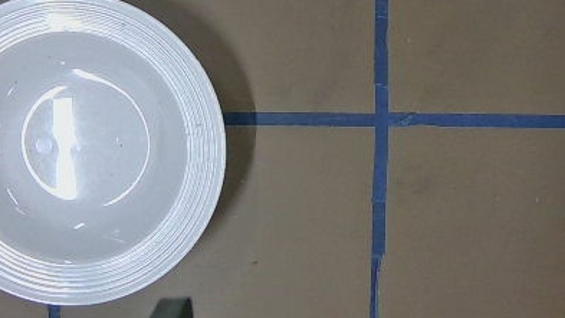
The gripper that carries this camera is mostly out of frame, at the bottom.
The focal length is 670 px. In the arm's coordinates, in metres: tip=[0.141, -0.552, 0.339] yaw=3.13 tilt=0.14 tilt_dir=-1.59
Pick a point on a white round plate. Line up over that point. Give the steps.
White round plate: pixel (68, 138)
Going straight down, the gripper lands at: (361, 156)
Error right in the image ≈ -0.219 m
Error up in the image ≈ 0.018 m
Image right, in the arm's axes = (cos(yaw), sin(yaw)) = (cos(3.13), sin(3.13)) = (-1.000, 0.012)
Image up, in the arm's axes = (-sin(yaw), cos(yaw)) = (-0.012, -1.000)
Move = error right × image right + error up × image up = -0.219 × (-1.000, 0.012) + 0.018 × (-0.012, -1.000) = (0.219, -0.021) m
Goal = tip + move = (0.141, -0.552) + (0.219, -0.021) = (0.360, -0.573) m
Length of the move = √(0.219² + (-0.021)²) = 0.220 m
Already lined up (within 0.02 m)? 0.220 ≥ 0.02, so no
